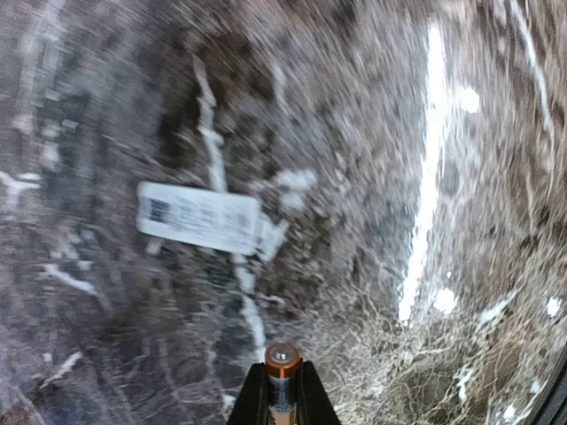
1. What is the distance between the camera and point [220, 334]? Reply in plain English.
In camera coordinates, point [220, 334] has a depth of 140 millimetres.
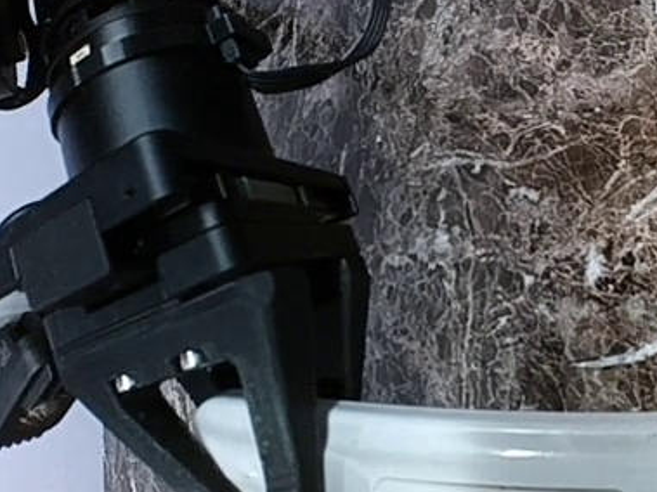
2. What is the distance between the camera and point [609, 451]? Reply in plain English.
In camera coordinates, point [609, 451] has a depth of 112 millimetres.
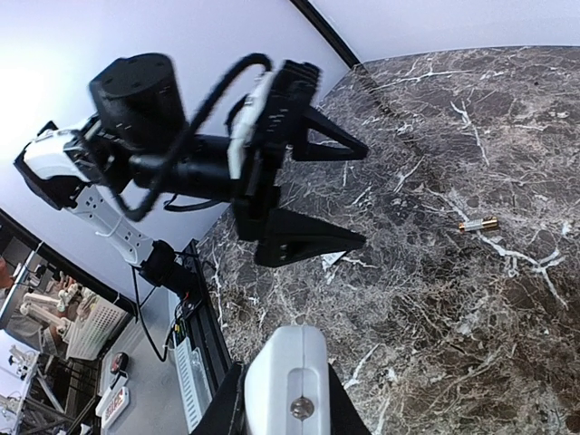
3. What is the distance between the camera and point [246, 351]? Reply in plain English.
In camera coordinates, point [246, 351] has a depth of 422 millimetres.
